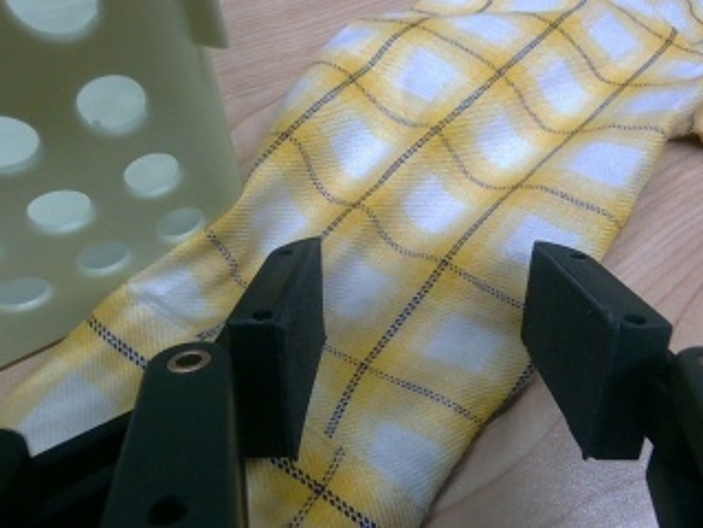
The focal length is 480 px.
Would you say the spot at (313, 469) lies more than 20 cm from where the camera is? (yes/no) Answer: No.
Would you say the spot at (501, 262) lies more than 20 cm from where the camera is? (yes/no) Answer: No.
Would you say the pale green perforated basket @ (29, 166) lies more than 13 cm from where the camera is? (yes/no) Answer: No.
Would you say the spot at (563, 401) lies more than 3.6 cm from where the camera is? (yes/no) Answer: Yes.
Would you say the spot at (326, 421) lies more than 20 cm from where the camera is? (yes/no) Answer: No.
Would you say the spot at (119, 31) lies more than 9 cm from where the camera is? (yes/no) Answer: No.
Tell me how far into the scene the spot at (383, 381) sits, measured from the camera. Reply in plain English. Answer: The spot at (383, 381) lies at roughly 10.2 cm from the camera.
Depth reading at the spot at (389, 350)? Reply in plain English. Answer: From the viewpoint of this photo, the spot at (389, 350) is 10.6 cm away.
